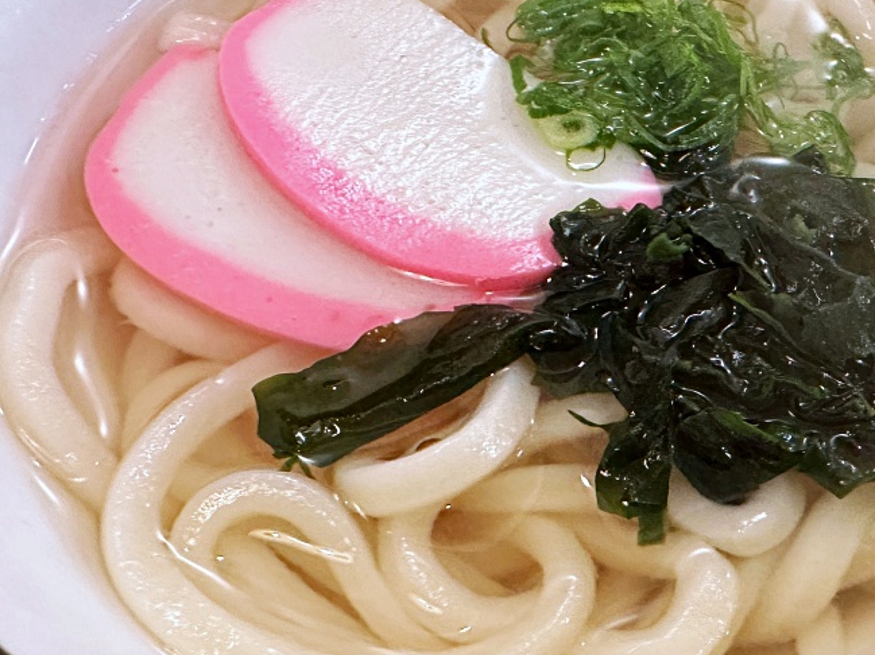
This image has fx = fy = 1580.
Query: Estimate how far from the lens the wakame seaweed at <708, 344> is. Round it. Reply in plain English.
Result: Roughly 20cm from the viewpoint.
Query: Can you tell how far the kamaboko slice at <406, 132> is from the camera? Round it. Reply in plain English.
Result: I'd estimate 22cm.
Query: Estimate how far the kamaboko slice at <406, 132> lies from the wakame seaweed at <708, 344> in the physical scene. Round it. Reply in plain English.
Result: I get 5cm.
Query: Depth estimate for the spot at pixel <409, 593>, please. Round it. Reply in plain English.
Result: 19cm, roughly.
Query: the camera and the spot at pixel <700, 271> more than 40cm apart? Reply YES or NO.
Result: NO
Query: If I'm looking through this camera, how far away is the spot at pixel <562, 624>? Round it. Reply in plain English.
Result: Maybe 19cm.
